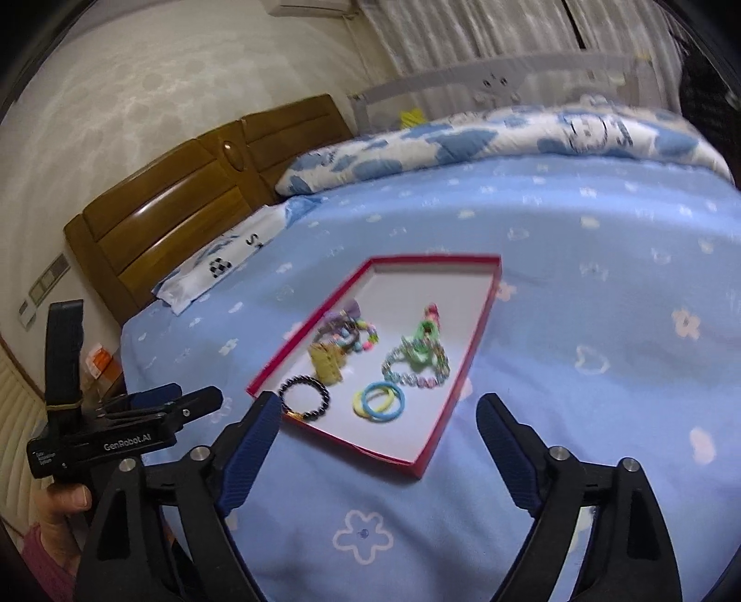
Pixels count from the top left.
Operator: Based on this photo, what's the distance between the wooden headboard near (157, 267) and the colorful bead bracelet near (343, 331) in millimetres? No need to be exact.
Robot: 1067
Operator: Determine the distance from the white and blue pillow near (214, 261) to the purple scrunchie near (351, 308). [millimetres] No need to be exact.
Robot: 678
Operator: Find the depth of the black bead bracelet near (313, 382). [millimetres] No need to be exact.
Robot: 303
